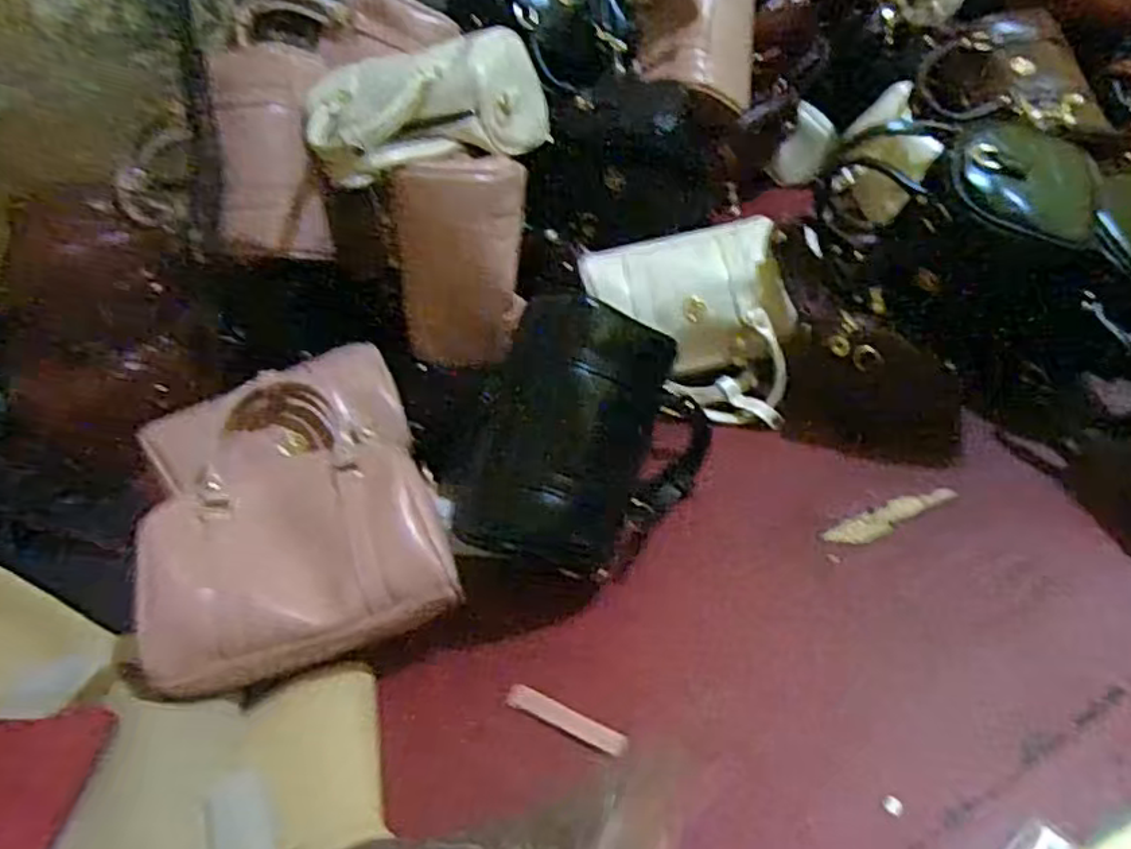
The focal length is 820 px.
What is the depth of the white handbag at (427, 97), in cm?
81.6
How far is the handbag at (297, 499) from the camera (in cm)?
69.3
